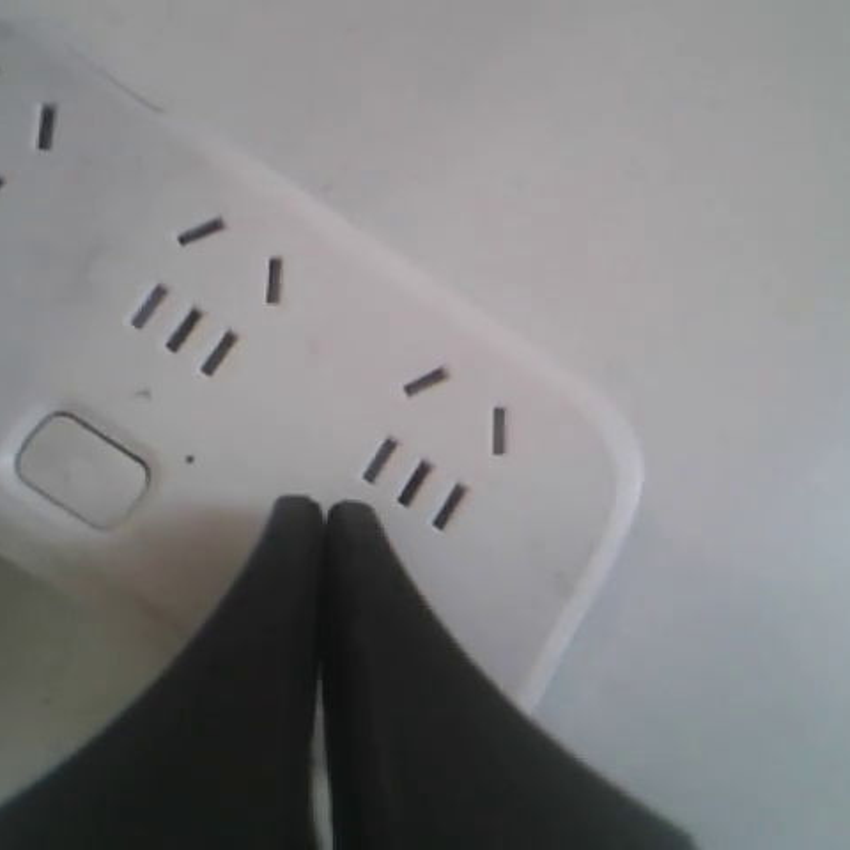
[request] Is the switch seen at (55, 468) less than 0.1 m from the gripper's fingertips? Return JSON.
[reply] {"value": true}
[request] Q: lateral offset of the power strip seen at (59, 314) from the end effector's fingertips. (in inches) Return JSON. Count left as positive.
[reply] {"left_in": 1.5}
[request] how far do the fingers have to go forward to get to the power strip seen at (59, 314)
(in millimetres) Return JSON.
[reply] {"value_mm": 18}
